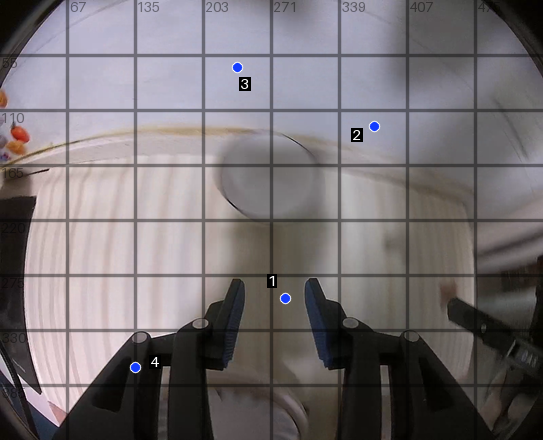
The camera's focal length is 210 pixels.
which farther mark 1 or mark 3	Mark 1
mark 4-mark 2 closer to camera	Mark 4
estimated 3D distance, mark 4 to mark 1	215 millimeters
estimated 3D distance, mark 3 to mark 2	203 millimeters
